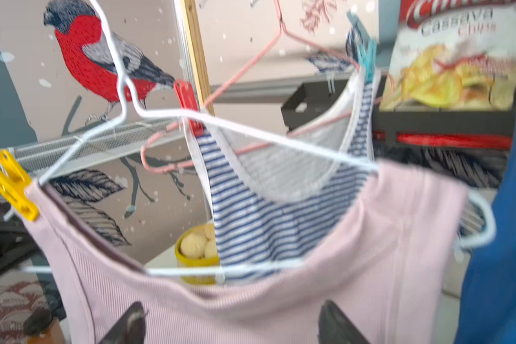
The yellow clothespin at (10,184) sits eight inches from the gripper's fingertips.
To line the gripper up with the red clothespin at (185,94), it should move two inches to the left and one inch up.
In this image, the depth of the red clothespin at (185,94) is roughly eleven inches.
